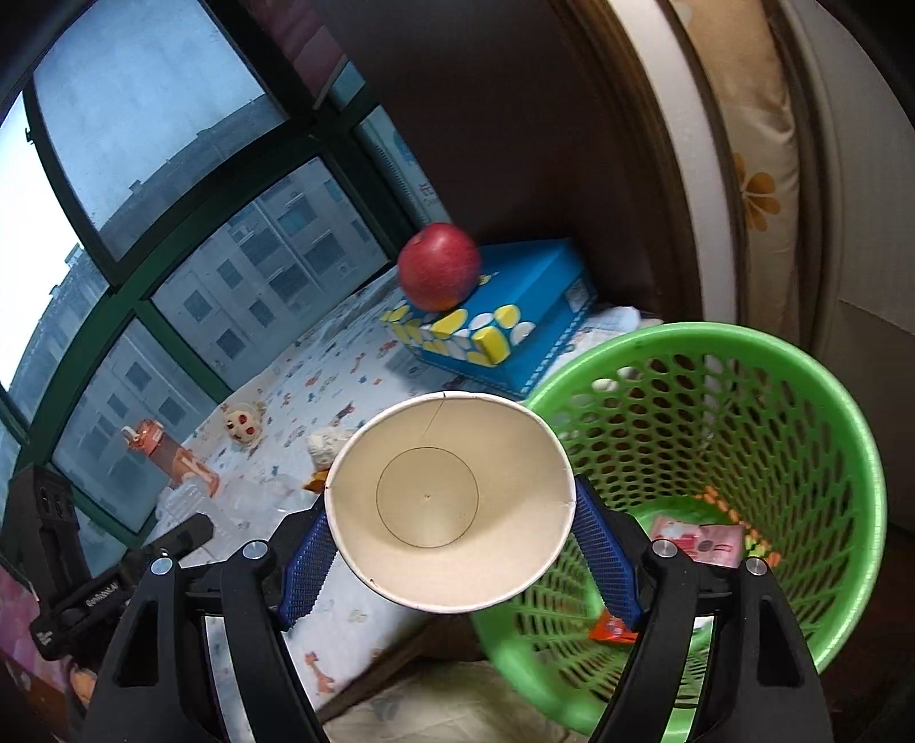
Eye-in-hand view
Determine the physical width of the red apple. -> about 85 millimetres
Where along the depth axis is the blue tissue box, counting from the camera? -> about 294 millimetres
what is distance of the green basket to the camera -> about 275 millimetres
